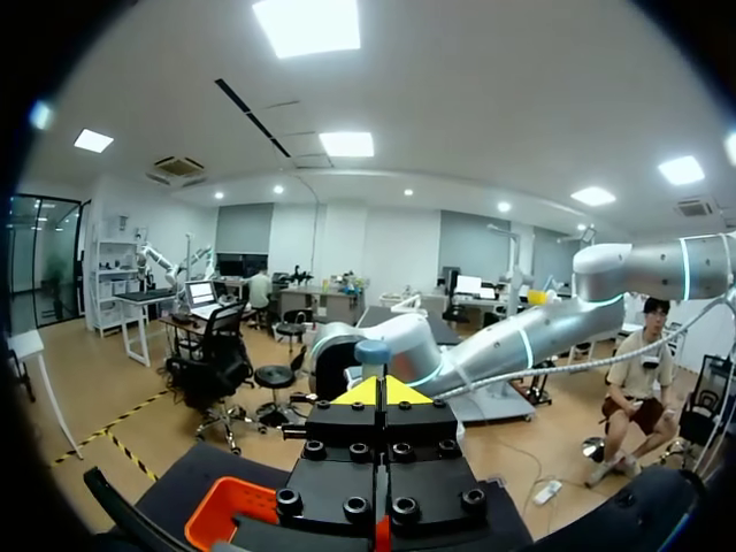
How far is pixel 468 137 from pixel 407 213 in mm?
2783

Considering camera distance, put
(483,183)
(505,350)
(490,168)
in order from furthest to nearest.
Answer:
(483,183), (490,168), (505,350)

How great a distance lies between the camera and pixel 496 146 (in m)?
2.169

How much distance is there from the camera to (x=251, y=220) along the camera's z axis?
4.847 meters

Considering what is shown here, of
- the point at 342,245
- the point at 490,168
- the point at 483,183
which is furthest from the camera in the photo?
the point at 342,245

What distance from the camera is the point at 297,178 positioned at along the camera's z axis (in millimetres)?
3399

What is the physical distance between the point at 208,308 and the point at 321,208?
3.683 metres

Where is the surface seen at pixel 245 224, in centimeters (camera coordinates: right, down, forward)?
(-306.8, -144.2, 485.5)

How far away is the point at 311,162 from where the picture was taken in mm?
3069

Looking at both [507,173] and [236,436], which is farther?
[507,173]

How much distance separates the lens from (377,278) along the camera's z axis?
16.069 feet

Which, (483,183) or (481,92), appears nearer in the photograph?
(481,92)

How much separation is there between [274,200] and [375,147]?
2991mm

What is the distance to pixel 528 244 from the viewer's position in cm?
499.5

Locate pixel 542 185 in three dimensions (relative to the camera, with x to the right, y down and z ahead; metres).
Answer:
(2.462, -1.547, 2.858)

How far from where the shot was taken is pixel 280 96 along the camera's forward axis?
58.47 inches

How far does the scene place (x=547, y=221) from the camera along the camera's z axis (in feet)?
14.153

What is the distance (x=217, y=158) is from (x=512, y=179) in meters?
4.250

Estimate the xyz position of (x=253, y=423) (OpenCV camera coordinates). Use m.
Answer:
(-0.937, 1.013, 1.433)

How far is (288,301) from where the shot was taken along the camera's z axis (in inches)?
139.20

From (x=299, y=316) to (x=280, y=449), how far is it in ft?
4.073

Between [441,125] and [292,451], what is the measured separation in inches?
119.15

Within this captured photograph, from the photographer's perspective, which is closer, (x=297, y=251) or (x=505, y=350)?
(x=505, y=350)
